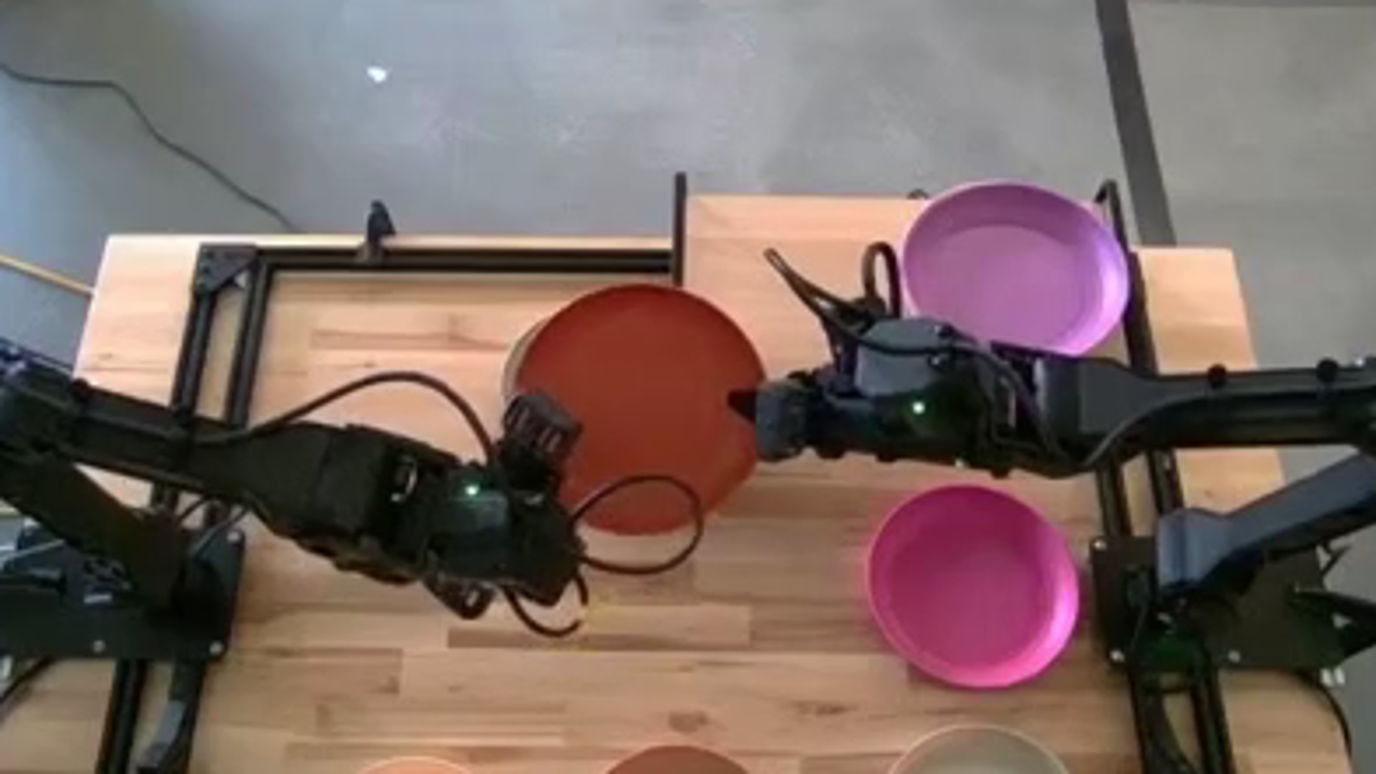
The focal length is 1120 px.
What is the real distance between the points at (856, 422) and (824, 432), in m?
0.028
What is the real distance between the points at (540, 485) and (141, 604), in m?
0.366
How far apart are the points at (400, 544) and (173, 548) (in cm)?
35.1
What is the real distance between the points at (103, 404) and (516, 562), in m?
0.256
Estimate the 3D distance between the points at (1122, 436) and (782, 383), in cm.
21.6
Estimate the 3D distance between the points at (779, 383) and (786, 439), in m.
0.038
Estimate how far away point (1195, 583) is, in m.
0.890
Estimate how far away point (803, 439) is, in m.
0.776
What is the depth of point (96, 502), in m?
0.827
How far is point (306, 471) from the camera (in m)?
0.651
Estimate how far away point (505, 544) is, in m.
0.662
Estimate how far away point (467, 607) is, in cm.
82.9
